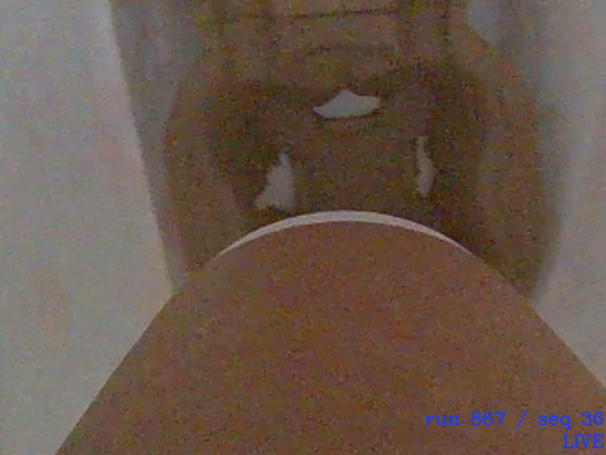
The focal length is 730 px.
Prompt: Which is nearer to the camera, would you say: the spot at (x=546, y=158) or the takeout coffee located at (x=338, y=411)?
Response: The takeout coffee located at (x=338, y=411) sits closer.

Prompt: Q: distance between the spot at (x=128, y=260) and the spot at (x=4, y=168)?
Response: About 0.051 metres apart.

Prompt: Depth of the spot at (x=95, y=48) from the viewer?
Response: I'd estimate 0.241 metres.

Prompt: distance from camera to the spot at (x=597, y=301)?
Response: About 0.270 metres from the camera.

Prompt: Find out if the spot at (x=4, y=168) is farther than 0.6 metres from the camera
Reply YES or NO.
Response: NO

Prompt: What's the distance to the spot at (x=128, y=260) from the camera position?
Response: It's roughly 0.271 metres from the lens.

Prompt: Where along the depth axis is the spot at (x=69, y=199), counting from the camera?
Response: Around 0.263 metres.

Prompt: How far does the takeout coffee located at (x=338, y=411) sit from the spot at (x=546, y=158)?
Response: approx 0.208 metres

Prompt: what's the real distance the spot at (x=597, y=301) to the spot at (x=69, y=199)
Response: About 0.199 metres.

